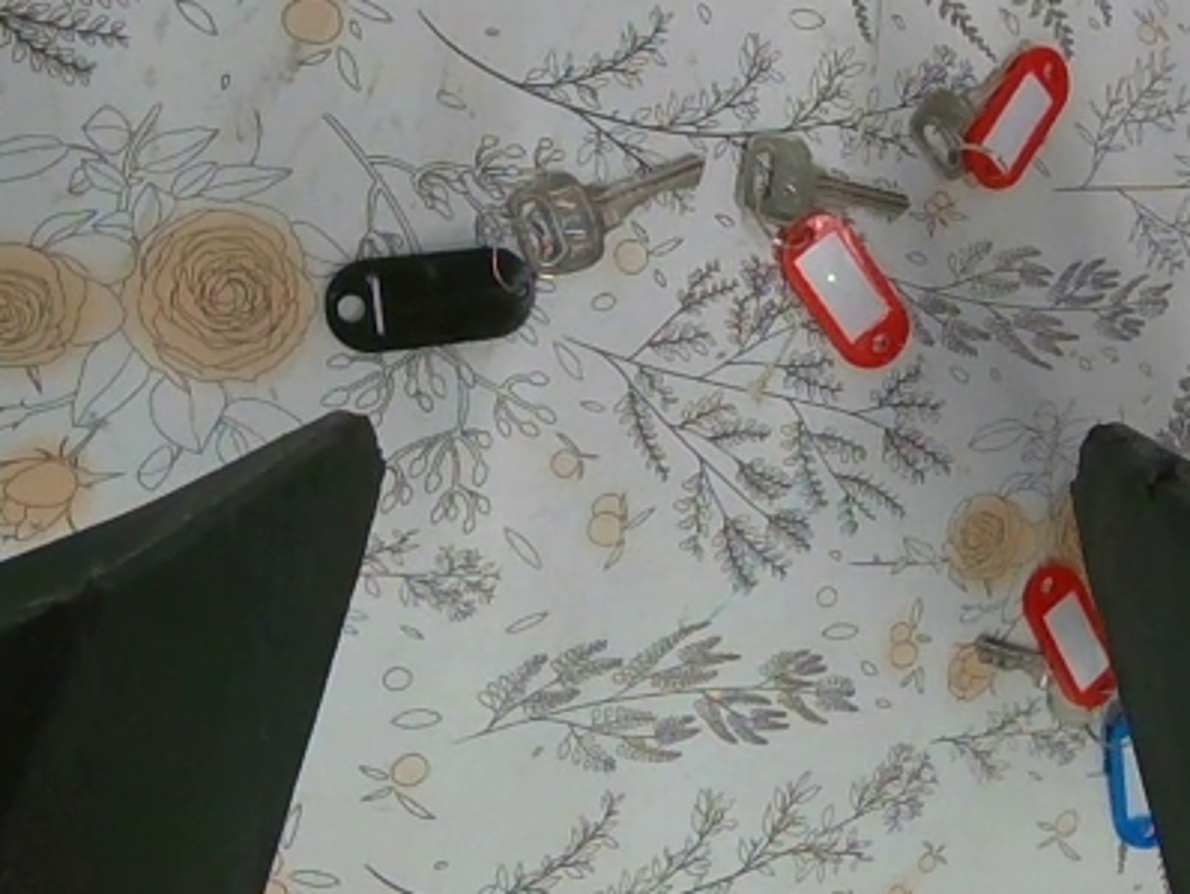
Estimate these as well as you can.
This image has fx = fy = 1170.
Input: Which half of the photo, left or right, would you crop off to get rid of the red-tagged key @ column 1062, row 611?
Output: right
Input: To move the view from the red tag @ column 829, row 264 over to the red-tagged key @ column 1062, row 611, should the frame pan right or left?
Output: right
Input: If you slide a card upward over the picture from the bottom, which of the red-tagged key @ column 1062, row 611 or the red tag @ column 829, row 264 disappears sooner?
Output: the red-tagged key
